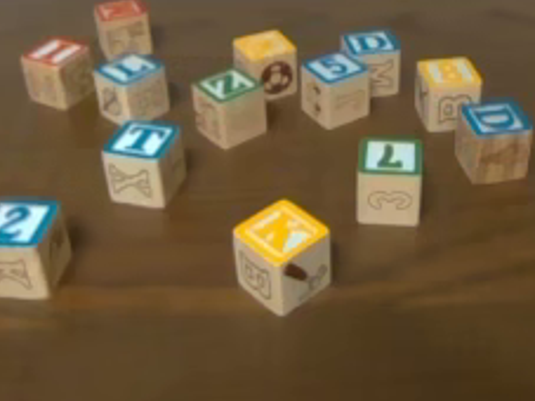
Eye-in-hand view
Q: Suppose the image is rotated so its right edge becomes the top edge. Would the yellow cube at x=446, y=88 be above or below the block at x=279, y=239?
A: above
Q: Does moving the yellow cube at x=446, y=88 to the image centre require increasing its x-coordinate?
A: no
